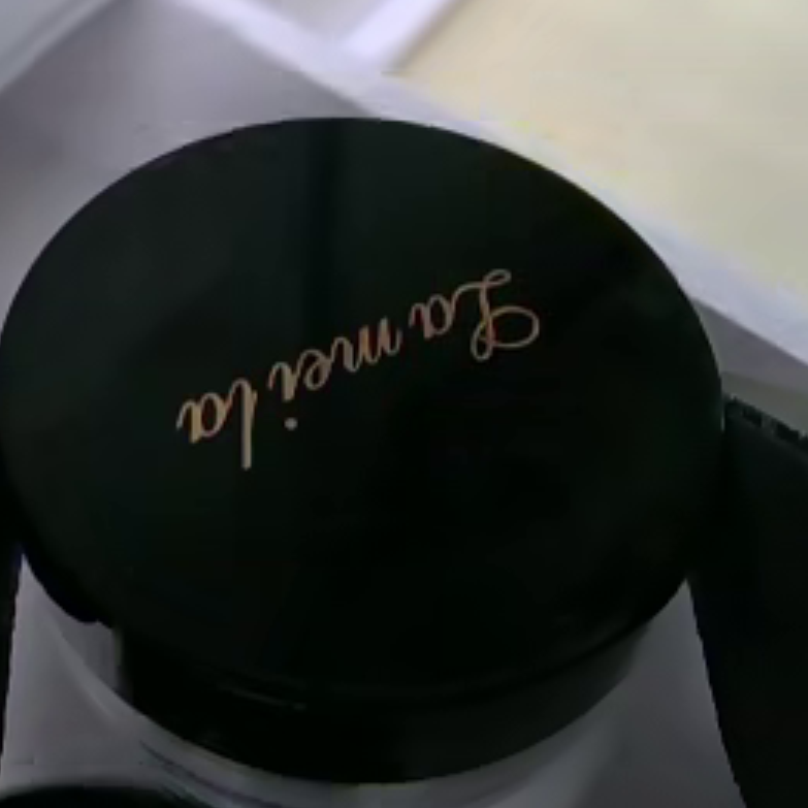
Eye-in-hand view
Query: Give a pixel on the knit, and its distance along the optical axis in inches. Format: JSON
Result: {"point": null, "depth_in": null}
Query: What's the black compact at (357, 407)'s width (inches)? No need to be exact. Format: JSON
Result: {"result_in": 2}
